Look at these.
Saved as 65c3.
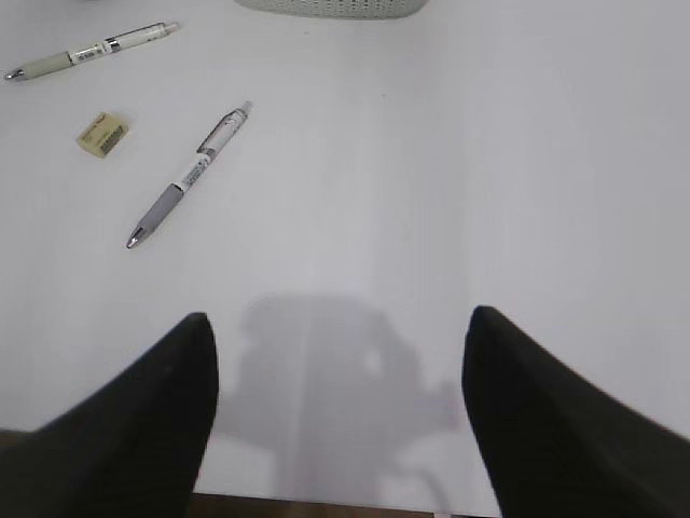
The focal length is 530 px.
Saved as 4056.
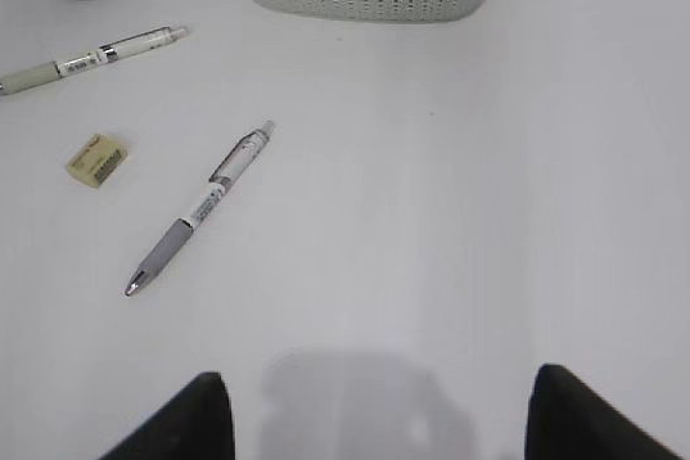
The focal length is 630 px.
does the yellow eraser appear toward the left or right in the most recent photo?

Left.

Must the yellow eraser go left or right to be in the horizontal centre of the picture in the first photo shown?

Right.

